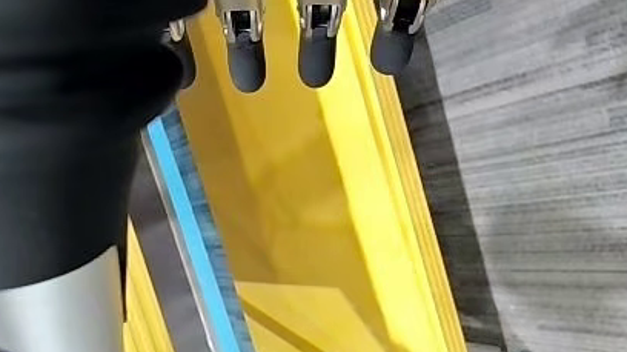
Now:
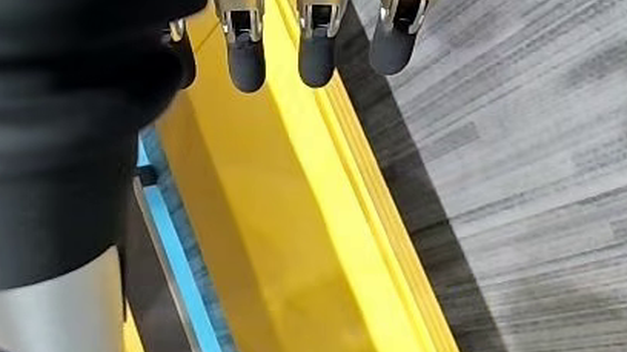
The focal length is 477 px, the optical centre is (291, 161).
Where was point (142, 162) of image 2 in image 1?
hidden
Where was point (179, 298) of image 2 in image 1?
[155, 165]
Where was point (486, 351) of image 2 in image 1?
[455, 230]
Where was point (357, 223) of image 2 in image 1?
[348, 87]
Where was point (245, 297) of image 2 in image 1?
[223, 162]
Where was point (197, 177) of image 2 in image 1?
hidden
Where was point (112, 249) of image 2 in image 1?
on the gripper
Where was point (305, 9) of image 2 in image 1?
on the gripper
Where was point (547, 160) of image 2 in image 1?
[557, 39]
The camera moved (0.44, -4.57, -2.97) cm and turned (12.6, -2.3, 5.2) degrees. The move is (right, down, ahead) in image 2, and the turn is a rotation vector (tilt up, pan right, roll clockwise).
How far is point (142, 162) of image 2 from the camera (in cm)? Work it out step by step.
In image 1: hidden, so can't triangulate
Estimated depth ≈ 124.5 cm
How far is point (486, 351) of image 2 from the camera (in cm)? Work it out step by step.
In image 1: (455, 230)
Lens distortion: small
With the camera's turn undone = (455, 230) rotated by (-12.6, 2.3, -5.2) degrees = (498, 327)
Shift in y = 327 - 351 = -24 px
Pixels from centre = 327 - 161 = 166 px
Depth = (focal length × move down - pixels from centre × move ahead) / shift = (477 × (-4.57) - 166 × (-2.97)) / (-24) = (-2179.89 - (-493.02)) / (-24) = -1686.87 / (-24) = 70.3 cm
